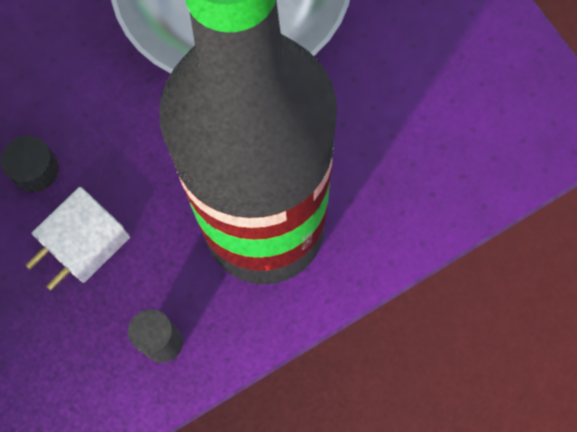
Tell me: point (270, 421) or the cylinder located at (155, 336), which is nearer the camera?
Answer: It's the cylinder located at (155, 336).
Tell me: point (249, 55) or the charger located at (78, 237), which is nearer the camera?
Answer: It's point (249, 55).
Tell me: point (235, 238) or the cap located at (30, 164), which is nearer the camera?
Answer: It's point (235, 238).
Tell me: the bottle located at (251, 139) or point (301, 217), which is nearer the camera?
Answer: It's the bottle located at (251, 139).
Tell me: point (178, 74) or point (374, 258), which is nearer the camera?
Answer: It's point (178, 74).
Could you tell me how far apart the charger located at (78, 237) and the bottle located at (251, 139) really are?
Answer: 222 mm or so.
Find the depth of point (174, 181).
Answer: 561 mm, roughly.
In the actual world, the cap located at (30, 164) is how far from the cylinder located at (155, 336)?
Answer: ~144 mm
